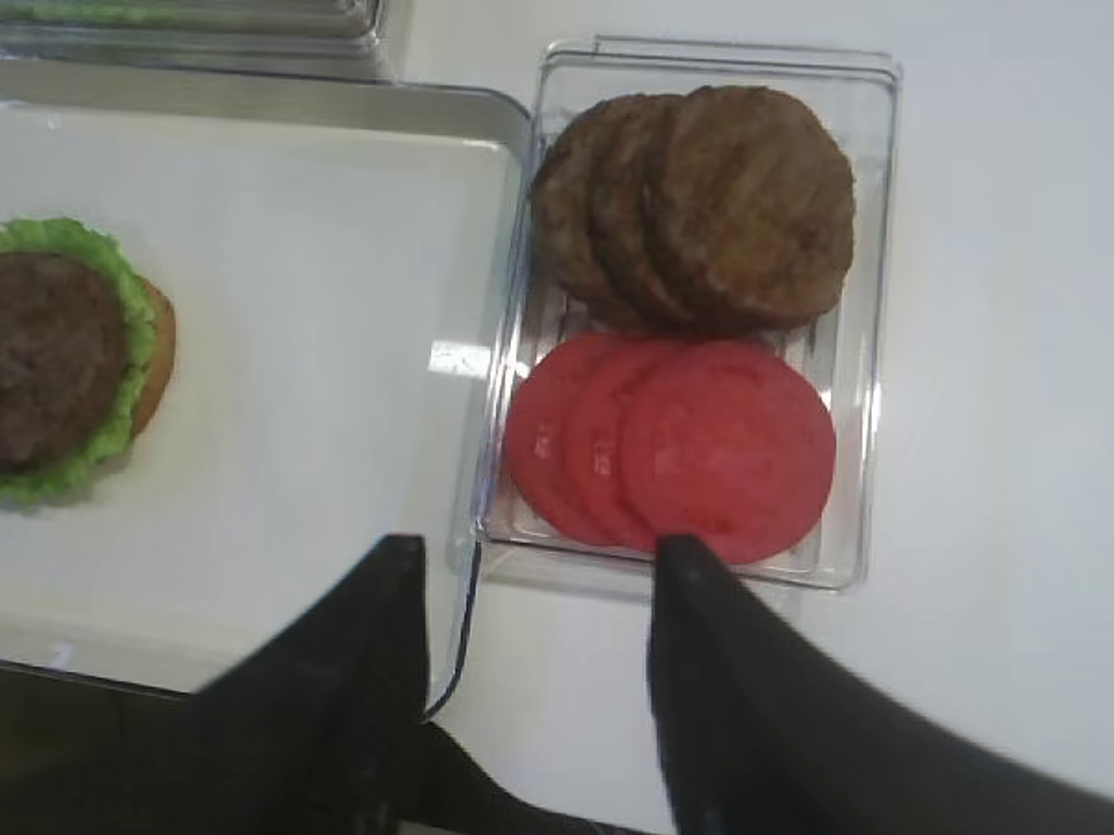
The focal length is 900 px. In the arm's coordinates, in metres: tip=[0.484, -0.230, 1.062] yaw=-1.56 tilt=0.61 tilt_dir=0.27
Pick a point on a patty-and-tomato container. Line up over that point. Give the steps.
Patty-and-tomato container: pixel (870, 334)
Where the gripper would land: (642, 625)
Error right in the image ≈ 0.090 m
Error up in the image ≈ 0.111 m
Image right, in the arm's axes = (cos(yaw), sin(yaw)) = (cos(-1.56), sin(-1.56)) = (0.011, -1.000)
Image up, in the arm's axes = (-sin(yaw), cos(yaw)) = (1.000, 0.011)
Move = error right * image right + error up * image up = 0.090 * (0.011, -1.000) + 0.111 * (1.000, 0.011) = (0.112, -0.089) m
Goal = tip + move = (0.484, -0.230) + (0.112, -0.089) = (0.596, -0.319) m
Distance to move = sqrt(0.112^2 + (-0.089)^2) = 0.143 m
Already lined up (within 0.02 m)? 0.143 >= 0.02, so no
